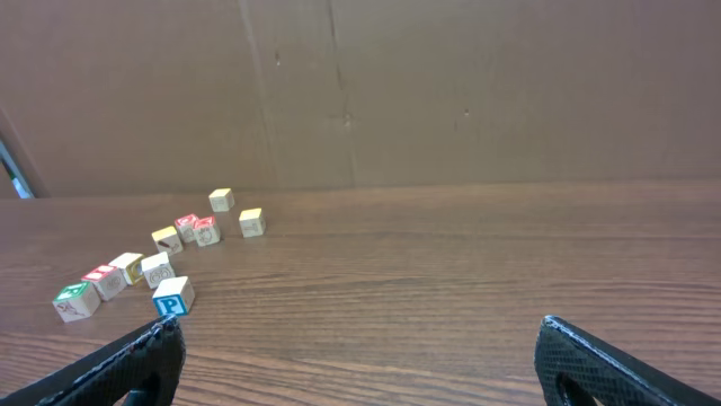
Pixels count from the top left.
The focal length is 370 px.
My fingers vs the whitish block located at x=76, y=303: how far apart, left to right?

left by 31.6 centimeters

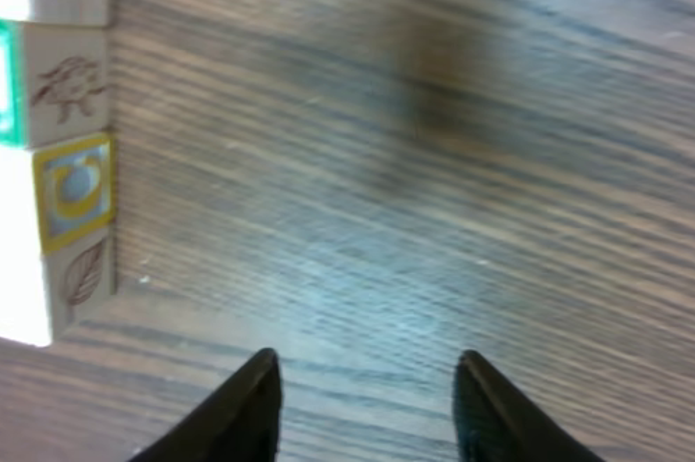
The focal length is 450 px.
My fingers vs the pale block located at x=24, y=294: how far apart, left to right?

left by 9.5 centimeters

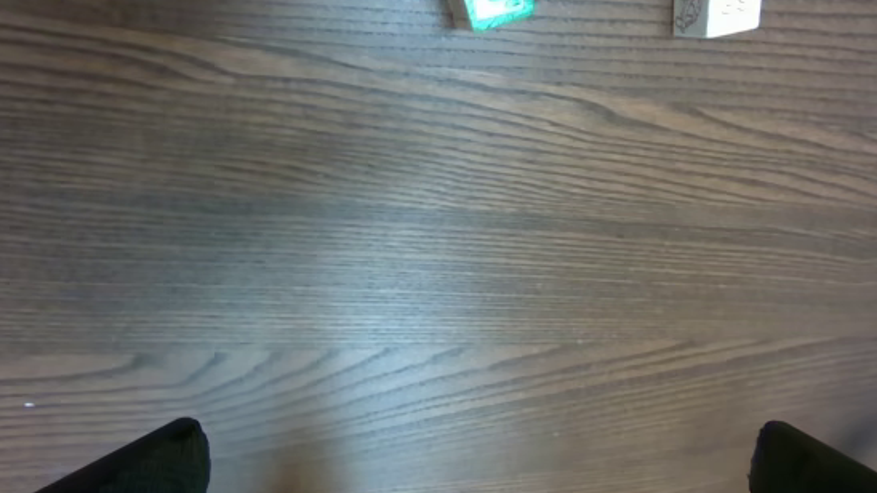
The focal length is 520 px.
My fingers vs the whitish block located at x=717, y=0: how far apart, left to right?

right by 11.7 centimeters

